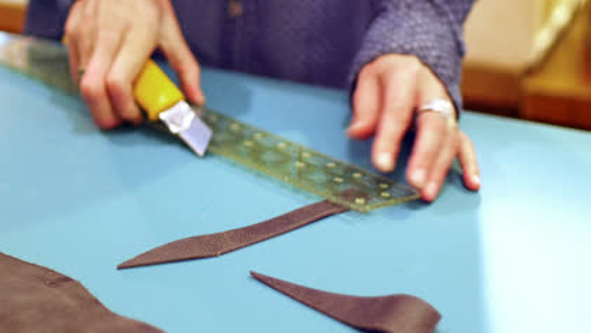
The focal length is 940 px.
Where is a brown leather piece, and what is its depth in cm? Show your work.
Location: (233, 237)
Endpoints: (120, 268), (346, 209)
Span in pixels = sqrt((346 - 120)^2 + (268 - 209)^2) = 234 px
Actual span: about 16.1 cm
Depth = focal length * actual span / span in pixels = 940 * 16.1 / 234 = 64.7 cm
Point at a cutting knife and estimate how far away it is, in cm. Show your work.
Location: (169, 107)
Endpoints: (140, 74), (205, 151)
Span in pixels = sqrt((205 - 140)^2 + (151 - 74)^2) = 101 px
Actual span: about 8.5 cm
Depth = focal length * actual span / span in pixels = 940 * 8.5 / 101 = 79.1 cm
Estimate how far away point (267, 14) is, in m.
1.05
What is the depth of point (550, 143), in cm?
78.6
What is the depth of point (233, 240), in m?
0.65
